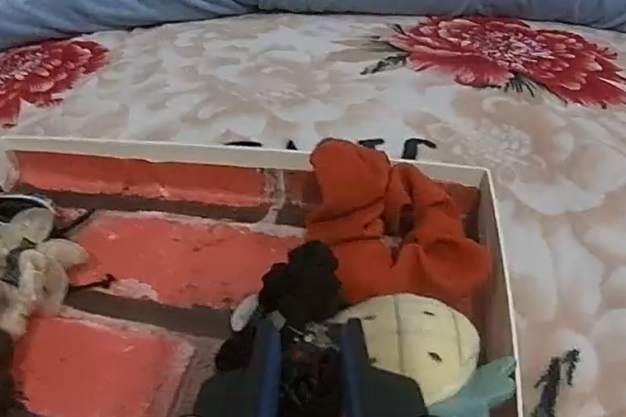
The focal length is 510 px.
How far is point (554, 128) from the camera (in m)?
0.328
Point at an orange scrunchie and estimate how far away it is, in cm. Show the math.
Position in the image: (367, 194)
Edge pixels: (307, 221), (462, 225)
Span in the image = √((462 − 307)² + (225 − 221)²) = 155 px
True span ≈ 7.3 cm
Distance from the camera = focal length × true span ÷ span in the image = 510 × 7.3 ÷ 155 = 24.0 cm
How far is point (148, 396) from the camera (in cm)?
19.2
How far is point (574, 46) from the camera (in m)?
0.515
